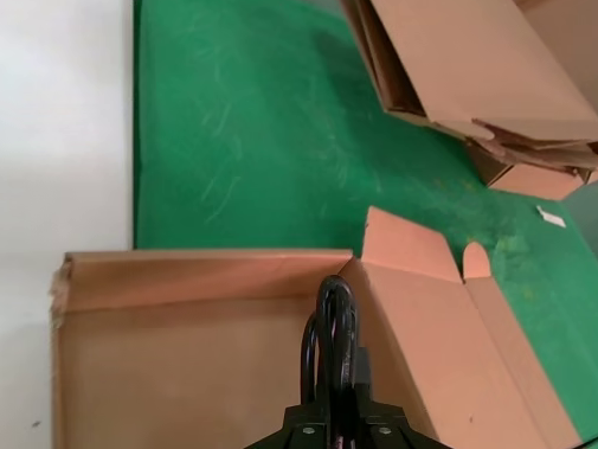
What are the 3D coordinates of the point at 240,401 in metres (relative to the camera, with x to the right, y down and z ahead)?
(-0.034, 0.104, 0.274)

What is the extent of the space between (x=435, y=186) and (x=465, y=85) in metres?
0.14

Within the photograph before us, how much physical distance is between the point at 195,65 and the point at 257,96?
0.06 metres

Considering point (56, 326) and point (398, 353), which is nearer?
point (56, 326)

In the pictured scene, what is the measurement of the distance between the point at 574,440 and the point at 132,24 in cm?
56.6

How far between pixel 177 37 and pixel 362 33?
7.21 inches

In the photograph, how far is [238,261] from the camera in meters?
0.28

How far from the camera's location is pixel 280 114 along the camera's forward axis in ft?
1.53

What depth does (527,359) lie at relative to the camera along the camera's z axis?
41.5 cm

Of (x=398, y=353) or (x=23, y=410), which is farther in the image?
(x=398, y=353)

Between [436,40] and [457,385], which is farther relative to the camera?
[436,40]

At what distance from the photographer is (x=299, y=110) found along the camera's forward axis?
19.11 inches

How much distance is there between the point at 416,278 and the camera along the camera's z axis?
1.208ft

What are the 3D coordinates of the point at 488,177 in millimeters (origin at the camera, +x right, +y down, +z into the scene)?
(245, -61, 585)

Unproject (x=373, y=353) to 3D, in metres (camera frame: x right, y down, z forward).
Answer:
(0.049, 0.084, 0.299)

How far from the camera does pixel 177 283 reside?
0.27 m

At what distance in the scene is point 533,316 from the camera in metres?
0.46

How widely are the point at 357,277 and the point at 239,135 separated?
7.06 inches

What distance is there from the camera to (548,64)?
486 millimetres

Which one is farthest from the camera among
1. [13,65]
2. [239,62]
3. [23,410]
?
[239,62]

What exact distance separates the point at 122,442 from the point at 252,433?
0.231ft

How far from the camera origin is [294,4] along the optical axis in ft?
2.07

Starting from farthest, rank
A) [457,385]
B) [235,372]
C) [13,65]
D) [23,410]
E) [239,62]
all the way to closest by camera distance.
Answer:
[239,62] → [13,65] → [457,385] → [235,372] → [23,410]
